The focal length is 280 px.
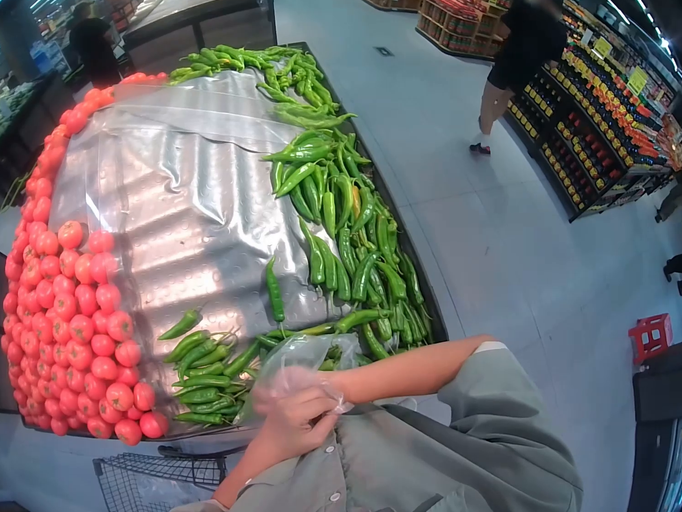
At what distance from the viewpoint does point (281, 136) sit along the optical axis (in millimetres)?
779

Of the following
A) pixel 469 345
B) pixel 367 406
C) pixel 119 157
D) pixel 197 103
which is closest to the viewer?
pixel 469 345

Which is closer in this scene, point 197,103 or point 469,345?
point 469,345

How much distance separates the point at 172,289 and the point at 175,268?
50mm

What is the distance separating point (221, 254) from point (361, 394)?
405mm

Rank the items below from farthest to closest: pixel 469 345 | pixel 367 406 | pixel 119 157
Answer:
pixel 119 157
pixel 367 406
pixel 469 345

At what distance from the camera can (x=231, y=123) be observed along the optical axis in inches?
27.53

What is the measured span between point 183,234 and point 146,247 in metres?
0.104

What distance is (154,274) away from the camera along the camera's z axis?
1.753 feet

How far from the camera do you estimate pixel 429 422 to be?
335mm

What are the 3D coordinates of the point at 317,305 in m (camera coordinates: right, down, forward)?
(-0.051, 0.109, 0.616)

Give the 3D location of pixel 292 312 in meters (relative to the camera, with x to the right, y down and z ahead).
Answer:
(-0.106, 0.123, 0.601)

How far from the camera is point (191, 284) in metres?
0.559

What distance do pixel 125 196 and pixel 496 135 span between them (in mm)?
2797

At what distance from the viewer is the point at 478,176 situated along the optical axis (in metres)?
2.077

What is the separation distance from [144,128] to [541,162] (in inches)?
120.84

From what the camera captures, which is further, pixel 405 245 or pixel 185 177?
pixel 405 245

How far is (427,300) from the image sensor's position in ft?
2.271

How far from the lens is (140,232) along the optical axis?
52.7 centimetres

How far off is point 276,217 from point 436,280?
1.379 metres

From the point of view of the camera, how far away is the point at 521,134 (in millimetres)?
2268

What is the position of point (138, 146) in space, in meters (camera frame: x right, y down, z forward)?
(-0.482, -0.268, 0.510)
